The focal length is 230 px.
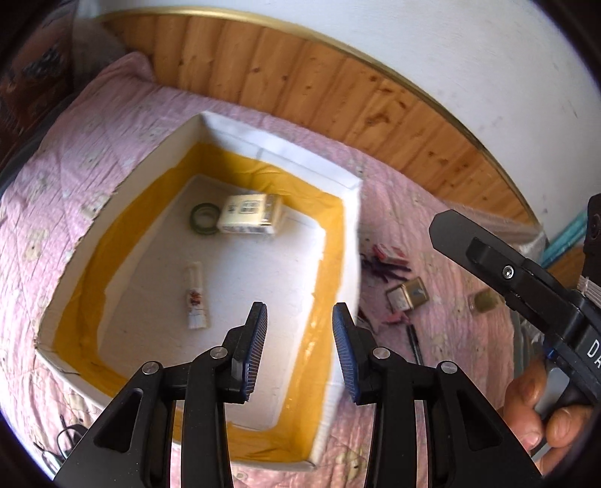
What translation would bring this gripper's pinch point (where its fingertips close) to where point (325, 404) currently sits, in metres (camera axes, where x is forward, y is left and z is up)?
(0.014, -0.021, -0.082)

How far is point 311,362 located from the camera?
20.6 centimetres

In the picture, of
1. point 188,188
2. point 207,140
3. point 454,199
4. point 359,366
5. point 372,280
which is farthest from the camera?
point 454,199

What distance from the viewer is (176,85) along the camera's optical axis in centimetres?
42.2

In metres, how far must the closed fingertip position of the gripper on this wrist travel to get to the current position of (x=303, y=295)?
0.176

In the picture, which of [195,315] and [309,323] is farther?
[309,323]

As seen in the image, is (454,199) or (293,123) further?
(454,199)

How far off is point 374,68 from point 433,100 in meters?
0.154

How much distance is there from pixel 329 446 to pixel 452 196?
710 millimetres

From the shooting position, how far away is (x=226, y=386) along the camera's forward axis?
6.5 cm

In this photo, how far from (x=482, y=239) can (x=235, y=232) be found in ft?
0.896

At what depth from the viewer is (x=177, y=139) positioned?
213 millimetres

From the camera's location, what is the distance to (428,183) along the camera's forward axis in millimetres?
575

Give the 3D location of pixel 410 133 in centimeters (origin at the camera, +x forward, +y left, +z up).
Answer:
(46.5, -27.5, 27.9)

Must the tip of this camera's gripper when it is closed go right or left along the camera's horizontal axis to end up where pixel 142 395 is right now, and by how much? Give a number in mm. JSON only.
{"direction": "left", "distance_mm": 52}

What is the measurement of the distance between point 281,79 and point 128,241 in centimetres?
44.7

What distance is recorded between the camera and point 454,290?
437 mm

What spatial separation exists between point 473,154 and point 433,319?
0.448 m

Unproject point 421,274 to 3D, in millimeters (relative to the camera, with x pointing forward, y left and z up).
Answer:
(415, -248, -52)

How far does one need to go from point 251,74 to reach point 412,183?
1.638ft

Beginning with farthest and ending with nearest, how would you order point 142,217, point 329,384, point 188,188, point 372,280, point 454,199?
point 454,199 → point 372,280 → point 188,188 → point 142,217 → point 329,384

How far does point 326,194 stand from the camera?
11.93 inches

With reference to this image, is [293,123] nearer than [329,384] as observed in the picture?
No

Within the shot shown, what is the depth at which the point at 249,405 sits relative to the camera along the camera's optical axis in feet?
0.698

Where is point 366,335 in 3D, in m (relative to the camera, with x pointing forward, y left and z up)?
(0.090, -0.029, -0.037)

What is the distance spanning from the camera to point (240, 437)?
0.154m

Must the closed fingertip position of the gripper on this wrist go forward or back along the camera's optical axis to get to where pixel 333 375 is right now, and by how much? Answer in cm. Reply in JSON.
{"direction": "forward", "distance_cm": 2.8}
